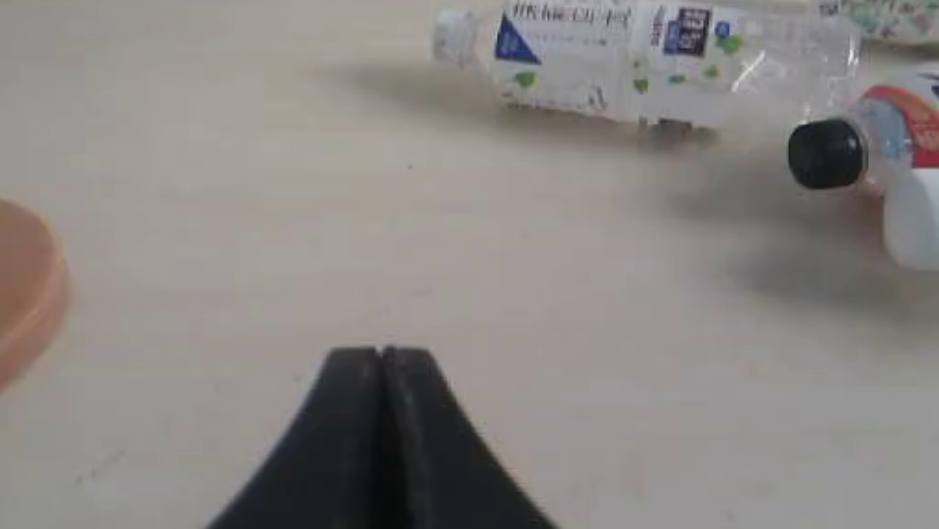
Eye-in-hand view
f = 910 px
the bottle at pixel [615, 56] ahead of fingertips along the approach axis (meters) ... 0.352
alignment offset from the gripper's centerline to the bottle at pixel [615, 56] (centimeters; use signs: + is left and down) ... -11.7, 3.6
